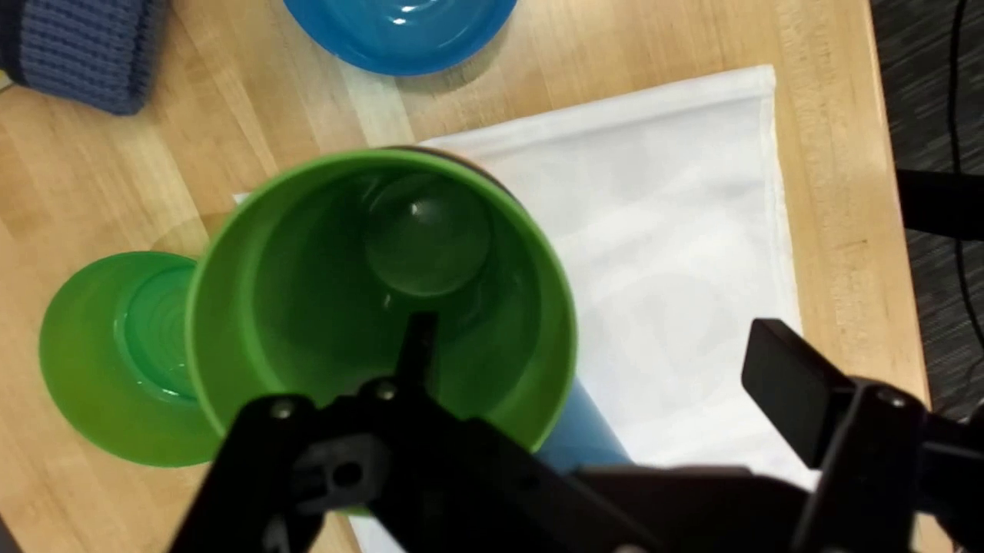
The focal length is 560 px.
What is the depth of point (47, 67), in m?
0.281
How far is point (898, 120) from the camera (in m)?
1.297
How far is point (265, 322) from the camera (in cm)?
17.5
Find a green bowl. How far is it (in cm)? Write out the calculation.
Location: (99, 360)
Opposite edges: (110, 256), (139, 463)
Size in pixels = √((139 - 110)² + (463 - 256)²) = 209 px
Actual size ≈ 11.4 cm
Distance from the camera = focal length × actual size / size in pixels = 560 × 11.4 / 209 = 30.5 cm
